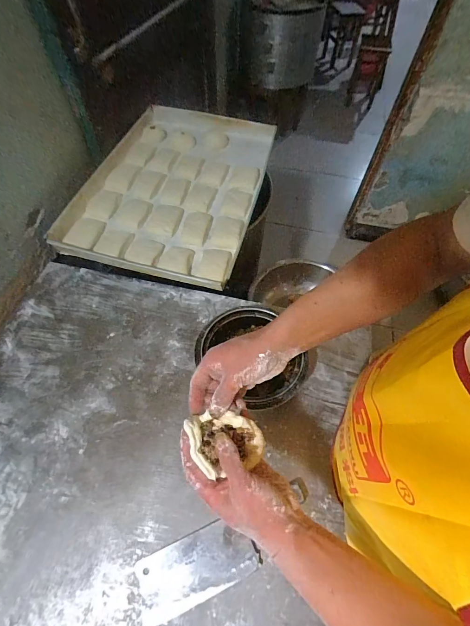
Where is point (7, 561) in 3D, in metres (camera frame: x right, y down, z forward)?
(-0.339, 0.370, 0.460)

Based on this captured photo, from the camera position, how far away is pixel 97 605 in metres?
0.43

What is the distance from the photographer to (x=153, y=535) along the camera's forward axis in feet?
1.56

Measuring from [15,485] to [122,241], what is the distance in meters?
0.53

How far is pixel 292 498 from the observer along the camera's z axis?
1.079 ft

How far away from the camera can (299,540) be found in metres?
0.30

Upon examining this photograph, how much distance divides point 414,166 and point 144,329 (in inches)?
56.67

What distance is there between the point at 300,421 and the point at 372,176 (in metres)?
1.36

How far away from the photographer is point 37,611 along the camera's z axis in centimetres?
43.1

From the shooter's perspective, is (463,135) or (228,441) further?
(463,135)

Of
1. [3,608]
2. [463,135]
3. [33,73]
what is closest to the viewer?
[3,608]

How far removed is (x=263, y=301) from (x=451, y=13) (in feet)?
3.55

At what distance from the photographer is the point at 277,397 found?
1.641 ft

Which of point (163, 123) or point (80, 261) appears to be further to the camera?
point (163, 123)

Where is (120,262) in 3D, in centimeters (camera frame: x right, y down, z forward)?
(-25.2, -11.3, 68.3)

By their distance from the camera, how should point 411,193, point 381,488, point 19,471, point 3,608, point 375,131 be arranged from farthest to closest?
point 375,131
point 411,193
point 19,471
point 3,608
point 381,488

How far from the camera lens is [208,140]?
0.96 meters

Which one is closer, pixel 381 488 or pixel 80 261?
pixel 381 488

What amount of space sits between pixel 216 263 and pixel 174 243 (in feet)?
0.43

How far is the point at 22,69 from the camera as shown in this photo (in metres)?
0.65

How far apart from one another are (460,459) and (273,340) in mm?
193

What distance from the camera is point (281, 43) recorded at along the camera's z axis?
76.06 inches

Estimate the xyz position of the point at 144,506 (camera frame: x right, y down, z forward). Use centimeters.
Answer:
(-14.6, 31.1, 49.6)
